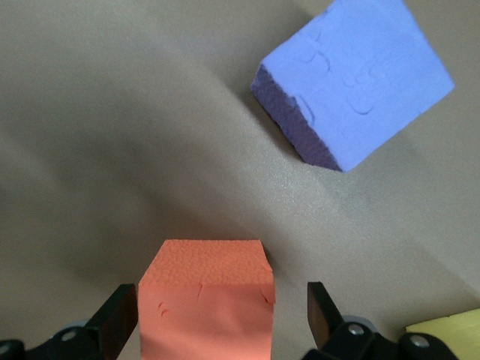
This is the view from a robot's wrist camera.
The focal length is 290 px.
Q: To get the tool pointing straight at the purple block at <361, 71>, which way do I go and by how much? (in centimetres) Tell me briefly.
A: You'd go 5.8 centimetres to the right and 10.9 centimetres up.
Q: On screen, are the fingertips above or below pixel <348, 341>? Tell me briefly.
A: The fingertips appear above pixel <348, 341> in the photo.
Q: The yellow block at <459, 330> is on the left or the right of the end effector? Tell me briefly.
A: From what I can see, right.
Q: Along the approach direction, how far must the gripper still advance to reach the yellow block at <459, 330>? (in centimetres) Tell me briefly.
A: About 1.0 centimetres, forward only.
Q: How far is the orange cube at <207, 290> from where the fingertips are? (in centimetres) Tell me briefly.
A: Looks like 4.6 centimetres.
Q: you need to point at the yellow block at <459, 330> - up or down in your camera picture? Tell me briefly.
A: I'd say down.
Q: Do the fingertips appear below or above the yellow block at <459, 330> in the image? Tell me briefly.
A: In the image, the fingertips are above the yellow block at <459, 330>.
